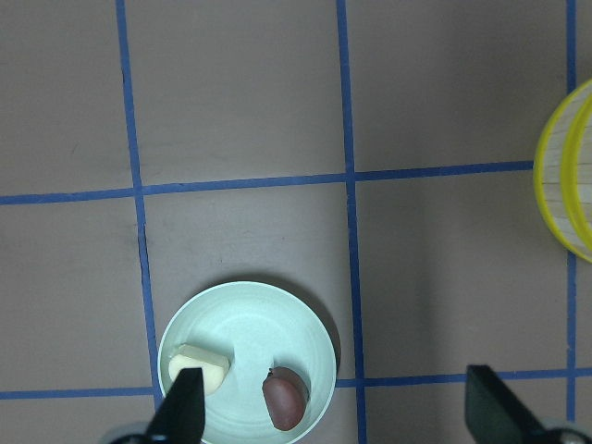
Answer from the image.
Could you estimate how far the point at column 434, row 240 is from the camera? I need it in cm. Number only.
48.2
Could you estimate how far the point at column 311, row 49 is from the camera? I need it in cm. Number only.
46.8
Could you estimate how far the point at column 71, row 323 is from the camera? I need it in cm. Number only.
50.9
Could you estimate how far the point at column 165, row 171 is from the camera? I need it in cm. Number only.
48.8
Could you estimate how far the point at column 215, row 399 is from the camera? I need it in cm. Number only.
50.5
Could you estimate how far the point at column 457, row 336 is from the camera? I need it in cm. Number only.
49.1
